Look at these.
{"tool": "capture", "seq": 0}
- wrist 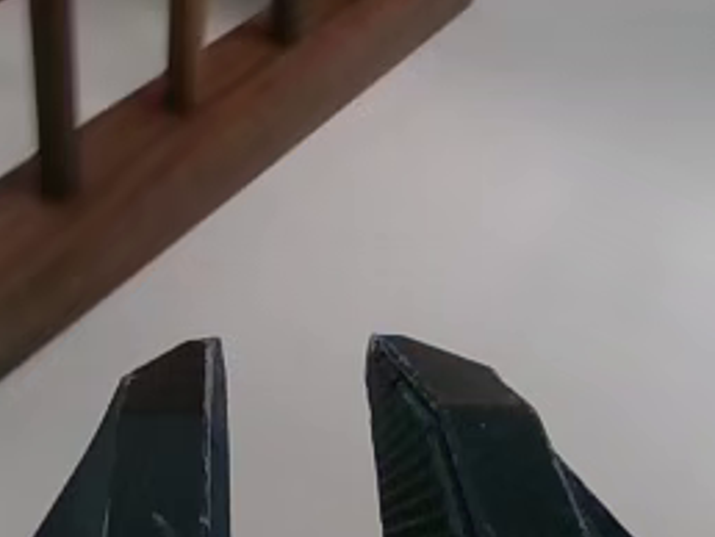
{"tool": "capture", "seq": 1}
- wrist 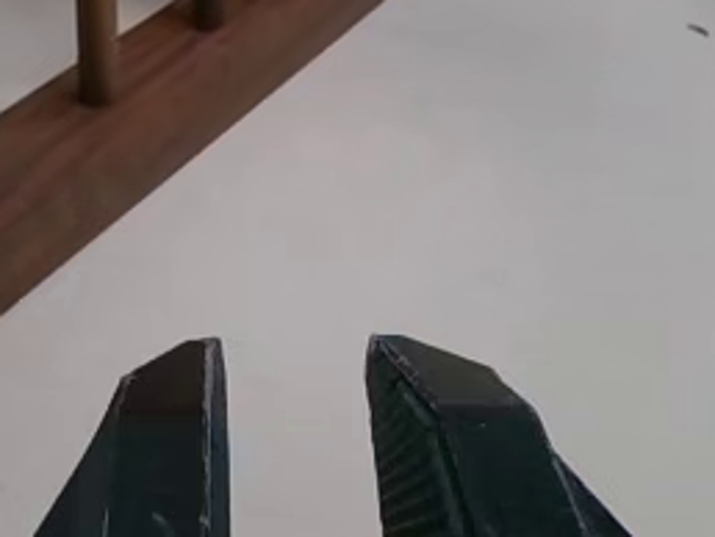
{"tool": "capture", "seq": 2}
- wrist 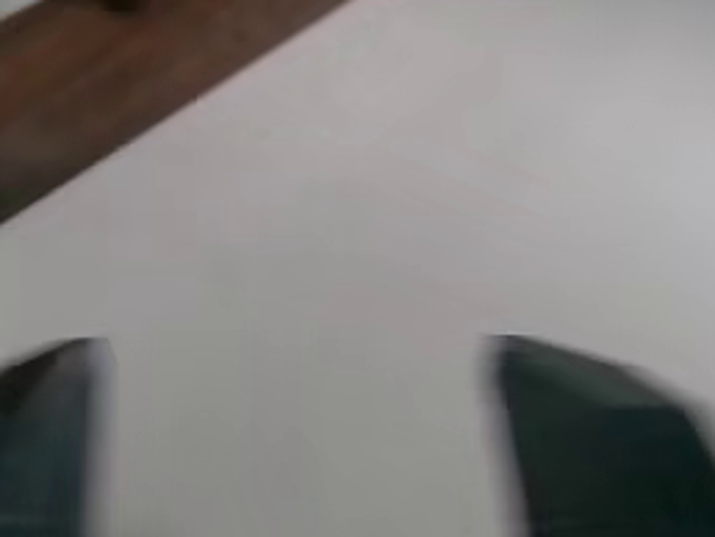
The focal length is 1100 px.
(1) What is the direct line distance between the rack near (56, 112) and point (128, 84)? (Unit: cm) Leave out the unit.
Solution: 1.9
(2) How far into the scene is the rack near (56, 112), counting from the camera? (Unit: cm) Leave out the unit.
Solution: 18.4
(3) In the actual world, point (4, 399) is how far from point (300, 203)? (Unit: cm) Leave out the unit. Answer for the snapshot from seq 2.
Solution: 11.8
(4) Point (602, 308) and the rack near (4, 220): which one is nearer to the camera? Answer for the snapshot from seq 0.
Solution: rack near (4, 220)
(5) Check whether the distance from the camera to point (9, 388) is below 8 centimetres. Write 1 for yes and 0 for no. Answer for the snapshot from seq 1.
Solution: 0
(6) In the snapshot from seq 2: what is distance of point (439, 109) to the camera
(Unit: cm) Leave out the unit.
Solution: 23.0
